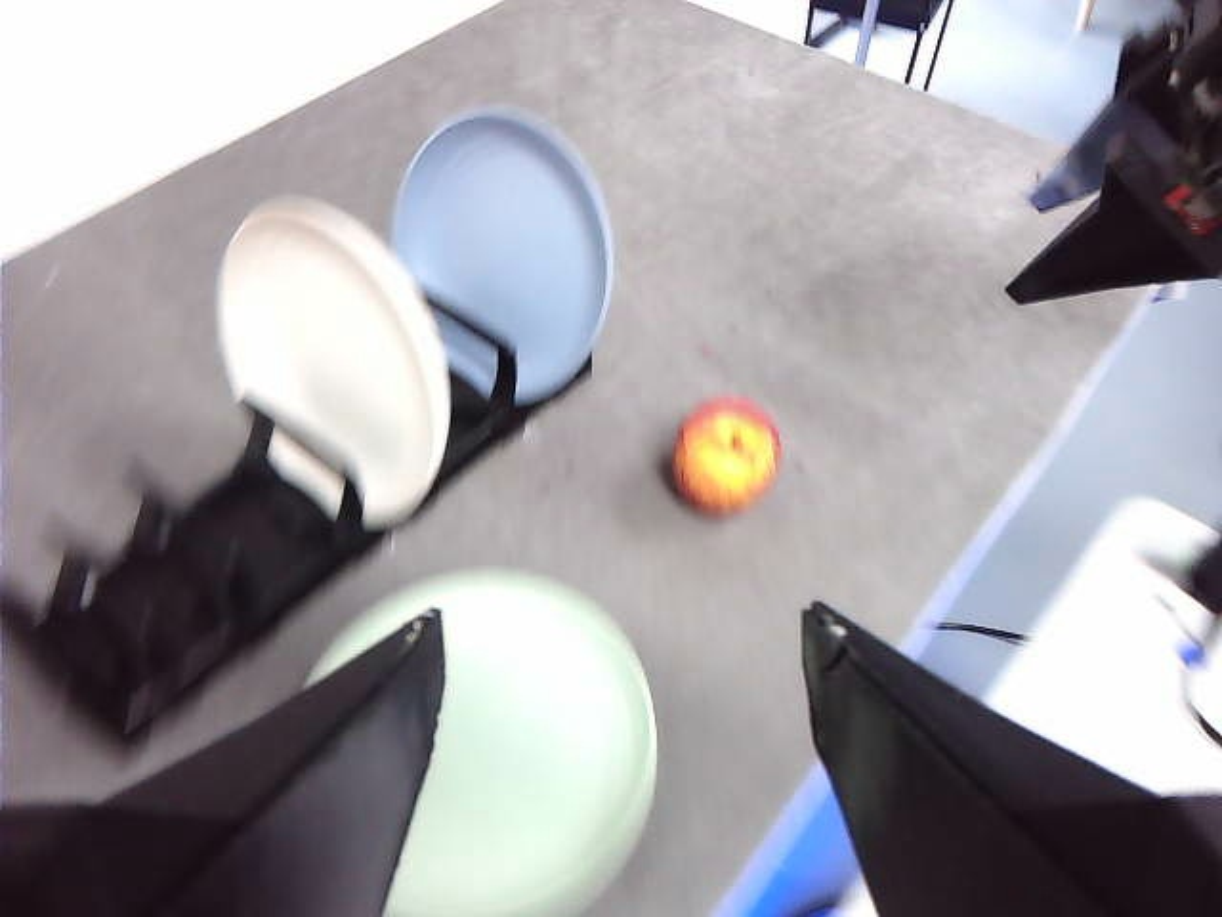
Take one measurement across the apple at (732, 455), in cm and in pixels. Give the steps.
Real size ≈ 6.8 cm
Edge pixels: (674, 455), (779, 455)
Apparent size = 779 - 674 = 105 px
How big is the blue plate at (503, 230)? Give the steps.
Real size ≈ 18.5 cm
Edge pixels: (429, 137), (596, 336)
Apparent size = sqrt((596 - 429)^2 + (336 - 137)^2) = 260 px
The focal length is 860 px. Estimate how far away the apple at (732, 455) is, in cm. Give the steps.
Distance = focal length * real size / apparent size = 860 * 6.8 / 105 = 55.7 cm
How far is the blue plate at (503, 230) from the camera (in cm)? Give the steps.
Distance = focal length * real size / apparent size = 860 * 18.5 / 260 = 61.2 cm
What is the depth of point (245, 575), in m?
0.538
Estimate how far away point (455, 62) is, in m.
0.972
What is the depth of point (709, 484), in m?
0.555
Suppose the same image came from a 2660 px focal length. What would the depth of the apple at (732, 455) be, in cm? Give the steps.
Distance = focal length * real size / apparent size = 2660 * 6.8 / 105 = 172.3 cm
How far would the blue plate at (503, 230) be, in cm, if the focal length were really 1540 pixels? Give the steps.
Distance = focal length * real size / apparent size = 1540 * 18.5 / 260 = 109.6 cm
